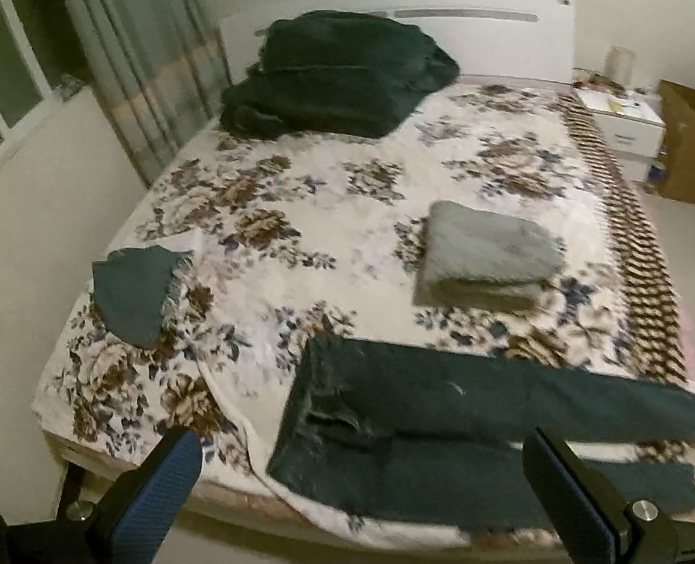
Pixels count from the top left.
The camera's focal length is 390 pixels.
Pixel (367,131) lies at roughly 121.7 centimetres from the camera.
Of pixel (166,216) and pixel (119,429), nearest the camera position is pixel (119,429).
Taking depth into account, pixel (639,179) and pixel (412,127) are 128.2 centimetres apart.
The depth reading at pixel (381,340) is 74.0 centimetres.
